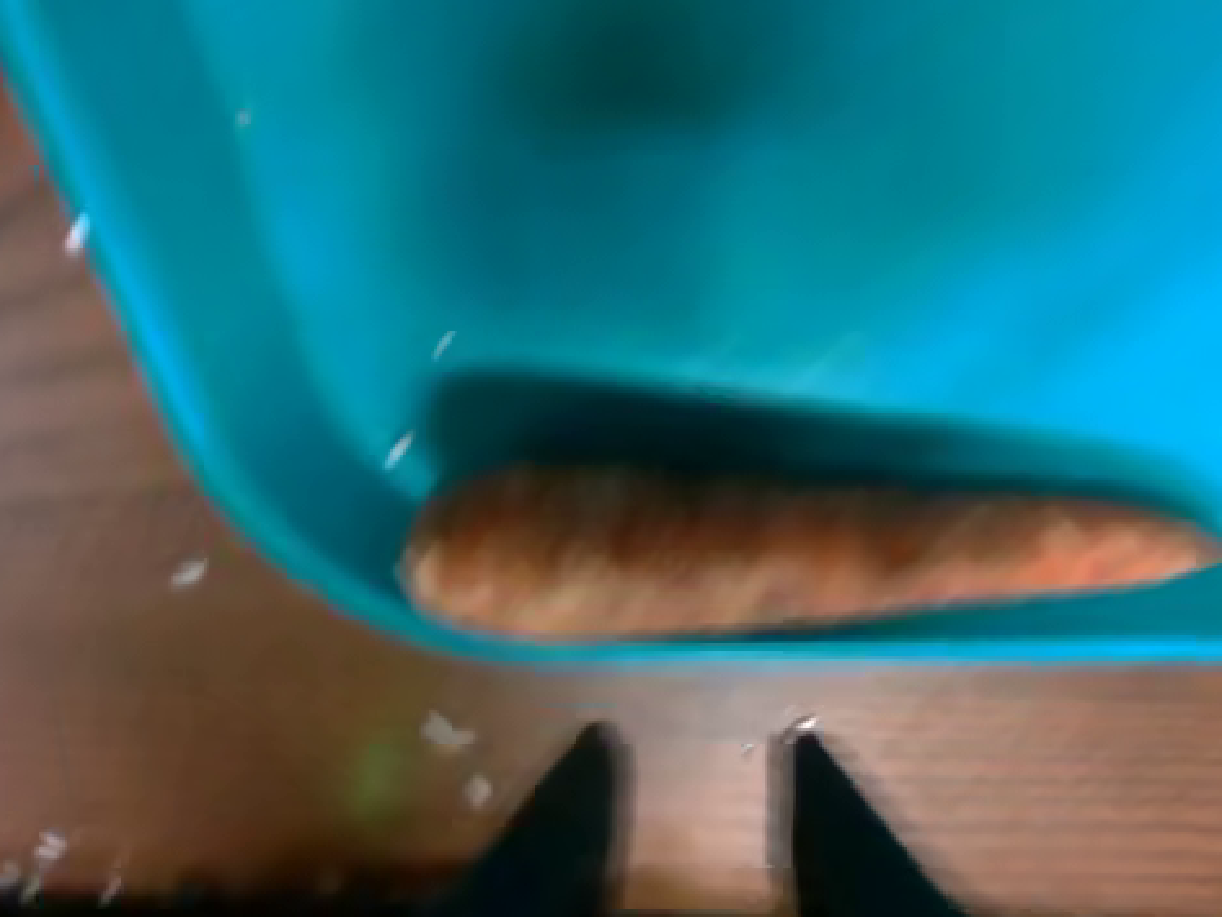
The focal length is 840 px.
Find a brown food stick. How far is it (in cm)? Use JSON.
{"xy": [559, 554], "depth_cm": 11.7}
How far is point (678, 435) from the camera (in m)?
0.13
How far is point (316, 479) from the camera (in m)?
0.13
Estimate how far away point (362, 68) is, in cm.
10.5
